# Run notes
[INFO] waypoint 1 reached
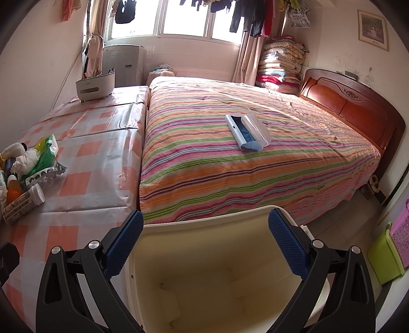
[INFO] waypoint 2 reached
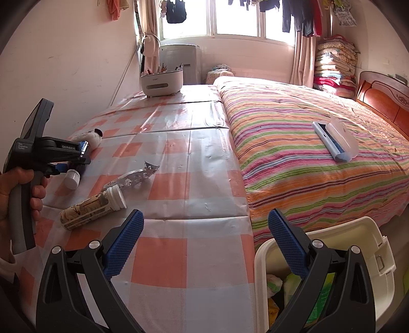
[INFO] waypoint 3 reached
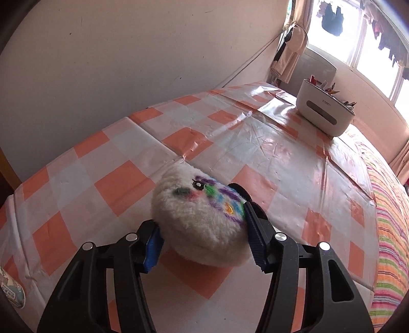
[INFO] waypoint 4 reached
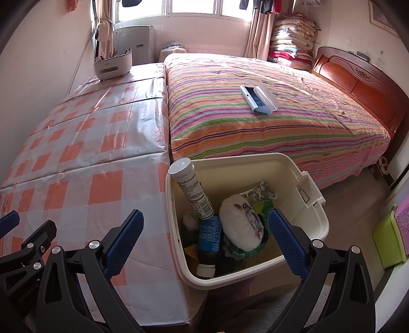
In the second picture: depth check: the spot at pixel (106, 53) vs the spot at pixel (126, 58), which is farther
The spot at pixel (126, 58)
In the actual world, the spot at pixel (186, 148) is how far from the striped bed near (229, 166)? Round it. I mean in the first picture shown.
9 cm
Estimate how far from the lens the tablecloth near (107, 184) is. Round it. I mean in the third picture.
15 cm
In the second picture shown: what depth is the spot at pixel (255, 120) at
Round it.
40 cm
